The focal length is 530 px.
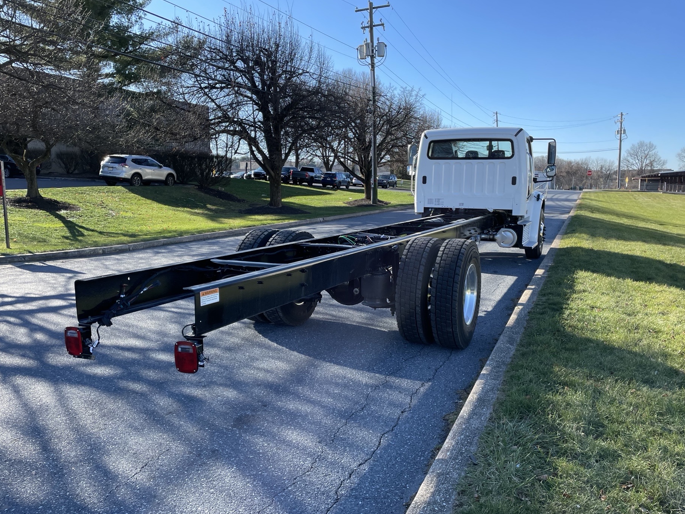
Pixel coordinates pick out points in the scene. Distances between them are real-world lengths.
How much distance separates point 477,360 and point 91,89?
57.5 feet

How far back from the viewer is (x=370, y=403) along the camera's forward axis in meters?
4.08

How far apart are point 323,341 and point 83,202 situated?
58.2 feet

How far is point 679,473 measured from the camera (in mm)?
2841

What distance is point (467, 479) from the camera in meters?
2.86

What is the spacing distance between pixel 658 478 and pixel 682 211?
38.0 m

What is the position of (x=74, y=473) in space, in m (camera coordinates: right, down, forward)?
(-1.56, 1.25, 3.10)

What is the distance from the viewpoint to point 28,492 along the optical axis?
2.91m

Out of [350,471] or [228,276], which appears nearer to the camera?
[350,471]

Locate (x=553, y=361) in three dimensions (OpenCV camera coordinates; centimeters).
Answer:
(184, 91, 459)

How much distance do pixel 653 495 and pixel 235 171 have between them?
72593 millimetres

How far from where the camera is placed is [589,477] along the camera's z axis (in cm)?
281

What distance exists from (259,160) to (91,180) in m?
11.1

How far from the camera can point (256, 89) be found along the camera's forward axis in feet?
74.7

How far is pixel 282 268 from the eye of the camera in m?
3.76

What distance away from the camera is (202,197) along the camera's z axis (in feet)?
86.4

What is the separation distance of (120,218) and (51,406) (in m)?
15.5

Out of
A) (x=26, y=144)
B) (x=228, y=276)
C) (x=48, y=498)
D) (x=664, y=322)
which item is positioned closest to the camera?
(x=48, y=498)

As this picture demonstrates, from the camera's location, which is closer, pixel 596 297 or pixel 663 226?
pixel 596 297

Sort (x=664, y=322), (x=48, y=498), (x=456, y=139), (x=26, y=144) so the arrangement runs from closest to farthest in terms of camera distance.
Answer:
1. (x=48, y=498)
2. (x=664, y=322)
3. (x=456, y=139)
4. (x=26, y=144)

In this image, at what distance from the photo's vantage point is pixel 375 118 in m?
29.5

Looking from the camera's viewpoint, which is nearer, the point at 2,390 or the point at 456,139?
the point at 2,390

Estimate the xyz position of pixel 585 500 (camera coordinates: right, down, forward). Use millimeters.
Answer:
(1207, 1207, 2611)
